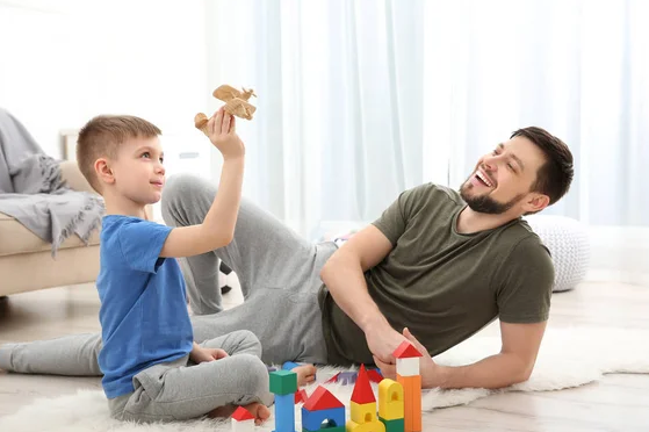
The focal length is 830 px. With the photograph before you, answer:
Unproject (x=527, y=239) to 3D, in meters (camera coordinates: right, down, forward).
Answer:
(0.41, 0.05, 1.68)

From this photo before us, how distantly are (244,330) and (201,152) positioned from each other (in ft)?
10.5

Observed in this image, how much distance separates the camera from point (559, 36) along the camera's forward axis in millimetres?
3657

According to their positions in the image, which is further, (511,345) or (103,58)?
(103,58)

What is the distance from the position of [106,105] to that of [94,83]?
0.14m

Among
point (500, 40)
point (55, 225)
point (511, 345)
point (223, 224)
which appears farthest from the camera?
point (500, 40)

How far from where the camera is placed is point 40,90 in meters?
4.13

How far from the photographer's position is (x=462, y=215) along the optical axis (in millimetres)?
1815

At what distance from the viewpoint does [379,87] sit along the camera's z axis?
164 inches

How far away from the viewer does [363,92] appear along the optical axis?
4194 millimetres

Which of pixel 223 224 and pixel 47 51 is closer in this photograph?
pixel 223 224

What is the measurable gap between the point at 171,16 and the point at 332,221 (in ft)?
5.16

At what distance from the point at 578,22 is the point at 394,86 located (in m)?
0.95

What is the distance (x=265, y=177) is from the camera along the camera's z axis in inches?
180

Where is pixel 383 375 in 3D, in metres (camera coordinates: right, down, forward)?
(0.12, 0.33, 1.71)

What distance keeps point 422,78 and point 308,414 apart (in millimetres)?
2887

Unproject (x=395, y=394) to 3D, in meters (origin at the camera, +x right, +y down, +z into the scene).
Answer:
(0.13, 0.32, 1.46)

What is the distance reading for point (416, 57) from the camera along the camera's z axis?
13.3 ft

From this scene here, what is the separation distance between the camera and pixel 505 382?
176 cm

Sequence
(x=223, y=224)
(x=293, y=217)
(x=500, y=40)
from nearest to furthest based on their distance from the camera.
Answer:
(x=223, y=224) → (x=500, y=40) → (x=293, y=217)

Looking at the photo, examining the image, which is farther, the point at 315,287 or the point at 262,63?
the point at 262,63

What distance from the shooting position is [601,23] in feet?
11.6

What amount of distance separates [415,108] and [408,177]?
0.34 meters
